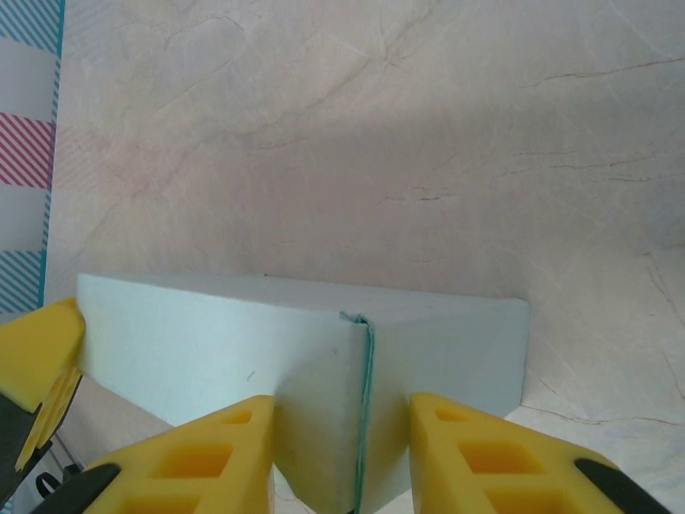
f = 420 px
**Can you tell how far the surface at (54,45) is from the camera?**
It's about 53.5 cm away.

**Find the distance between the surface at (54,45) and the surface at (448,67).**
Around 57.9 cm, point to point.

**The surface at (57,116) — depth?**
I'd estimate 49.8 cm.

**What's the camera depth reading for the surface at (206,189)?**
Approximately 29.3 cm.

